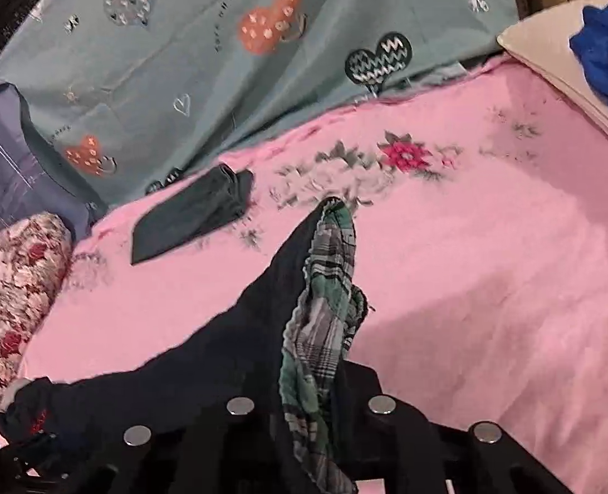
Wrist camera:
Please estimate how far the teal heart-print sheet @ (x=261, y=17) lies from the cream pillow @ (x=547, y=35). Best guess: 52.4 cm.
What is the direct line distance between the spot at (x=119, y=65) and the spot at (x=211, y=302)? Best guess: 60.1 cm.
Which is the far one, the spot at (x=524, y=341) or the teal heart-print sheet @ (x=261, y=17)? It would be the teal heart-print sheet @ (x=261, y=17).
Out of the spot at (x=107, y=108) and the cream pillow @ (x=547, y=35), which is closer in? The cream pillow @ (x=547, y=35) sits closer.
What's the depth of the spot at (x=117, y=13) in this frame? That's 53.5 cm.
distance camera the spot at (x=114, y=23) I'd say 55.0 cm.
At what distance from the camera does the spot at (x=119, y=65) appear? 61.5 cm from the camera.
